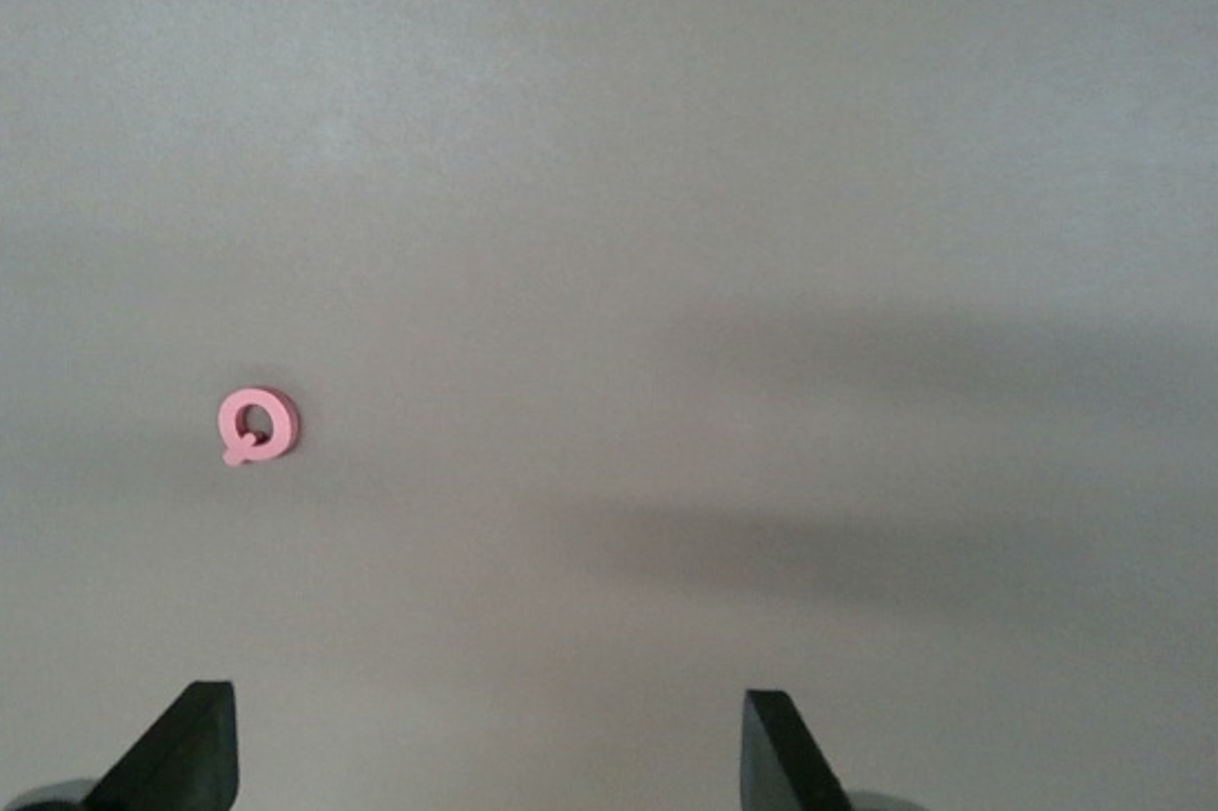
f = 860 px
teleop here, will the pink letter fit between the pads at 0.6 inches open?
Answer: no
